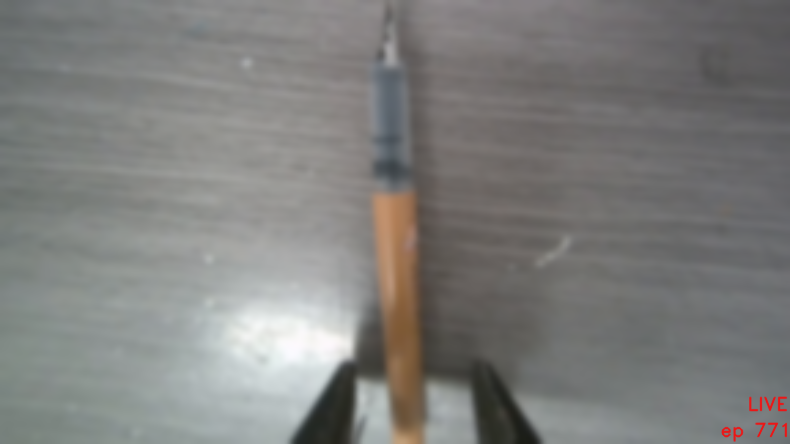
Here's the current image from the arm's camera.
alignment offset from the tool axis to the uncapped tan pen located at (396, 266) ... 5 mm left / 37 mm up
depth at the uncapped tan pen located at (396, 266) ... 81 mm
